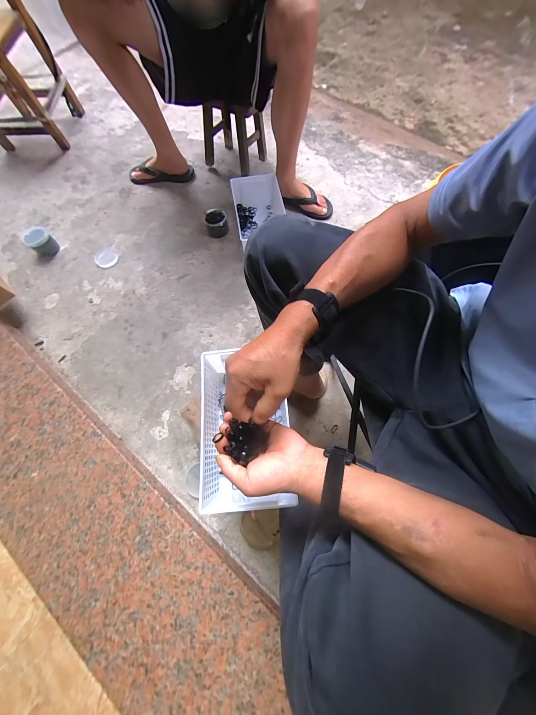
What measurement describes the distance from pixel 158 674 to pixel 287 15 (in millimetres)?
1431

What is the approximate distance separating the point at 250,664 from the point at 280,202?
53.64 inches

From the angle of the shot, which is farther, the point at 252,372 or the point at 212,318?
the point at 212,318

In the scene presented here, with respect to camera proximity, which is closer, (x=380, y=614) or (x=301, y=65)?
(x=380, y=614)

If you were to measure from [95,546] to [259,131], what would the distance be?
4.939ft

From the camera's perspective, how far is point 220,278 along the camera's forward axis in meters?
0.873

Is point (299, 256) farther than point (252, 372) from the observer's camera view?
Yes

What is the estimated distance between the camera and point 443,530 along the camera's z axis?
9.31 inches

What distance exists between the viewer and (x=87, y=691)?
0.504 m

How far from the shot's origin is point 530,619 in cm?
19.7

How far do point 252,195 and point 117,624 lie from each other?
1294 millimetres

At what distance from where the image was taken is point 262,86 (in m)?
0.727

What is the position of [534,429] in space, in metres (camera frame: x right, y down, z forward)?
(0.245, 0.066, 0.225)

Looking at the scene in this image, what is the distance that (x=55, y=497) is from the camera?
60.4 centimetres

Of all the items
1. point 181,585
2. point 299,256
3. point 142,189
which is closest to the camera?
point 299,256

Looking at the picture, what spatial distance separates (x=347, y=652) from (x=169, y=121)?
5.992 feet

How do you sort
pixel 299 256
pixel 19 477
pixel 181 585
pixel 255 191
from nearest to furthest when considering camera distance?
pixel 299 256 < pixel 181 585 < pixel 19 477 < pixel 255 191

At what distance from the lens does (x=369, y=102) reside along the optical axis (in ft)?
5.763

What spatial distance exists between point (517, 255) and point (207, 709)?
0.878m

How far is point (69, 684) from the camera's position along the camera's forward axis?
0.509m

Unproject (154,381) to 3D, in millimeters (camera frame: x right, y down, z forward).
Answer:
(-352, 74, 760)

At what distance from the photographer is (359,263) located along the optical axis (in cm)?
30.0

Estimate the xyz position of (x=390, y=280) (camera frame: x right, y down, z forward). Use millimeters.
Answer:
(168, -105, 336)
